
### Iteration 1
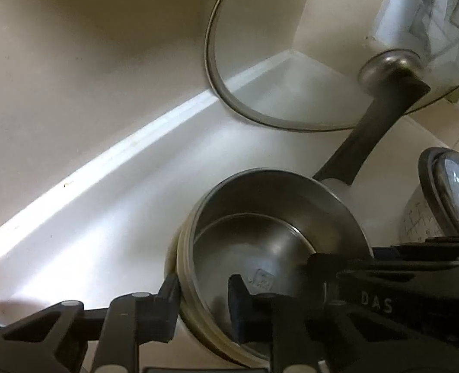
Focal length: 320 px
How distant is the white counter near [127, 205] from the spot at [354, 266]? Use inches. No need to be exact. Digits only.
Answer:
7
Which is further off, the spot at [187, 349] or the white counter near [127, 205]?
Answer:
white counter near [127, 205]
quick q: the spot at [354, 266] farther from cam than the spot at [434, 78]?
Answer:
Nope

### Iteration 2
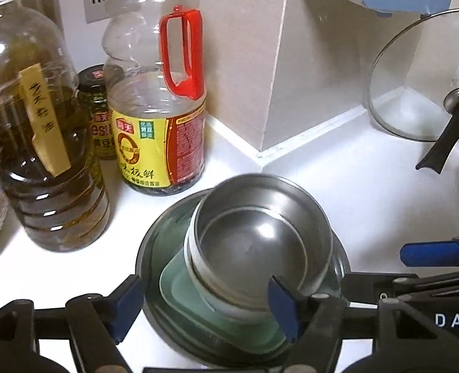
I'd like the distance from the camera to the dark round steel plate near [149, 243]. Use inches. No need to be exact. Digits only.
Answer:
12
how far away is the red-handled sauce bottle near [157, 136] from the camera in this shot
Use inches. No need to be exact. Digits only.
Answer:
13
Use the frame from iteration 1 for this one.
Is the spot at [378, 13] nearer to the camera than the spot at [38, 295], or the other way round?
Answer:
spot at [38, 295]
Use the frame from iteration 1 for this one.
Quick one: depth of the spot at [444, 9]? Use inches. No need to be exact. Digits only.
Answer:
12
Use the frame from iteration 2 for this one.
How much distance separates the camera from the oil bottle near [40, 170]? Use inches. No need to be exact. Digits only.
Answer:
10
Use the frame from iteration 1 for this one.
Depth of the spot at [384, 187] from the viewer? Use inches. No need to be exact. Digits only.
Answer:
15
